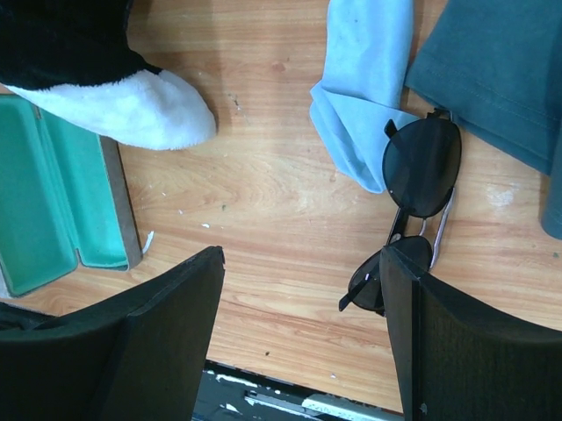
[INFO] the blue-grey garment at pixel (558, 74) distance (gripper tips) (centimetres): 17.2
[INFO] the light-blue cloth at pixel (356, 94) L-R distance from jaws (centimetres): right: 3.1
[INFO] tool tip to the light-blue cloth along axis (centimetres): 12.5
